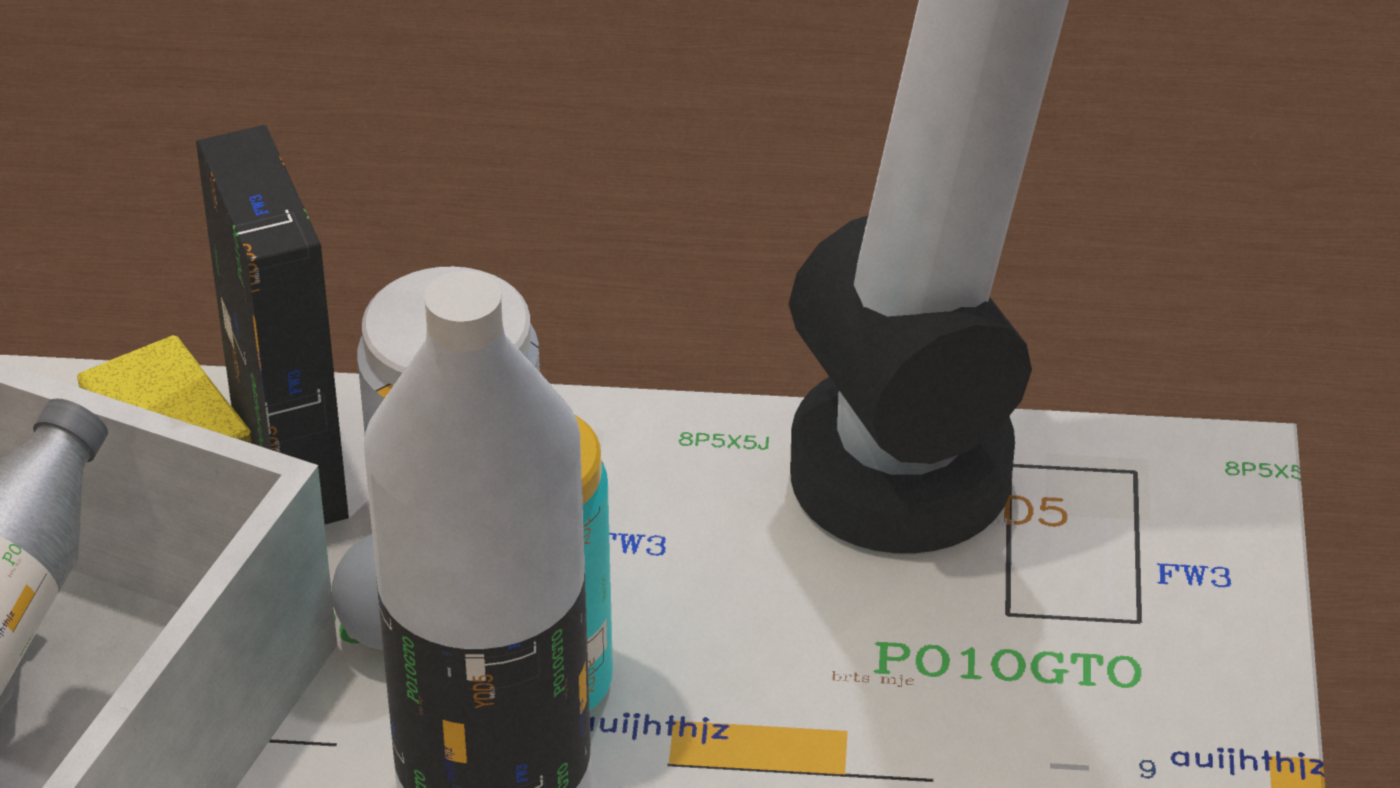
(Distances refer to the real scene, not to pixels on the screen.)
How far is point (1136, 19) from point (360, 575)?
5.152 feet

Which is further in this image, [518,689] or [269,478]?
[269,478]

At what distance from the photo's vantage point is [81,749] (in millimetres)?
1371

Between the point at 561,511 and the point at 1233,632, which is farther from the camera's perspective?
the point at 1233,632

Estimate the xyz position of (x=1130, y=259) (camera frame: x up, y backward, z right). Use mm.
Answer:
(110, -2711, 353)

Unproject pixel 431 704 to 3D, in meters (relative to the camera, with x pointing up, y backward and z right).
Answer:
(-0.131, -1.396, -0.114)

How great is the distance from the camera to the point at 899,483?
1.606 meters

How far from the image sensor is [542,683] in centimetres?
139.2

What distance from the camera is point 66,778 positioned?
53.52 inches

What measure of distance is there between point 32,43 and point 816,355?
1498mm

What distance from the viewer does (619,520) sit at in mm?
1637

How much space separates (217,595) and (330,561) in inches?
7.23

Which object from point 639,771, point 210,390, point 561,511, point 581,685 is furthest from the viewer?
point 210,390

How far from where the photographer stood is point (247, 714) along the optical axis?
1500mm

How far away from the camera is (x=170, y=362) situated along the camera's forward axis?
1.667 m

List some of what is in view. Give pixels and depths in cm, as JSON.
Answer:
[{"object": "bottle", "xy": [480, 557], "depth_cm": 132.8}]

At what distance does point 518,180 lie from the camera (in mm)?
2784

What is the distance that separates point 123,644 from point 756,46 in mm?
1451
